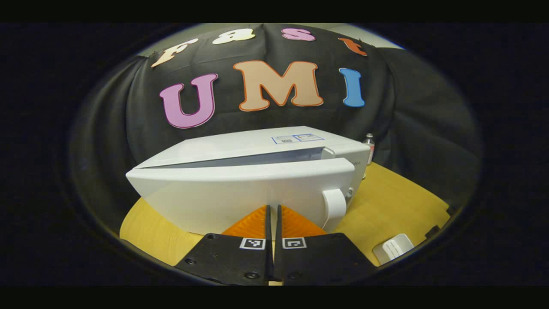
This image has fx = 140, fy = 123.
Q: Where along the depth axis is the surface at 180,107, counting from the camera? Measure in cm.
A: Approx. 44.3 cm.
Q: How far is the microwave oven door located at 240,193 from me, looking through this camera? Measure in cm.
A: Approx. 13.3 cm.
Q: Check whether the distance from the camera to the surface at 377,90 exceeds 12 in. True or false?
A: True.
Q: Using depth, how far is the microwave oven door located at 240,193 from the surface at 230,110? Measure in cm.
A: Approx. 45.6 cm.
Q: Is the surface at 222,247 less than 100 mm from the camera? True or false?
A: True.
